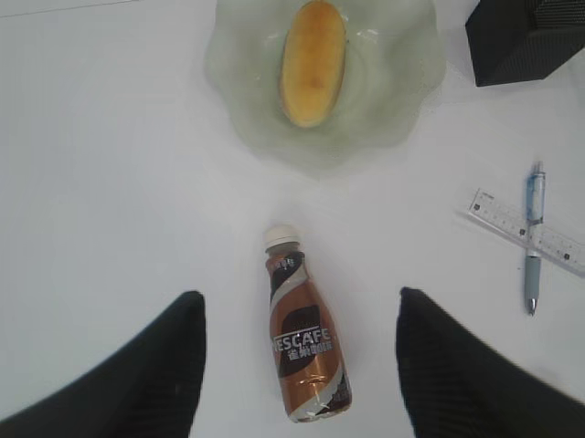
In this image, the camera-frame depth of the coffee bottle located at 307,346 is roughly 0.370 m.
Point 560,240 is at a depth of 0.437 m.
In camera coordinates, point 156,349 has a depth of 0.088 m.
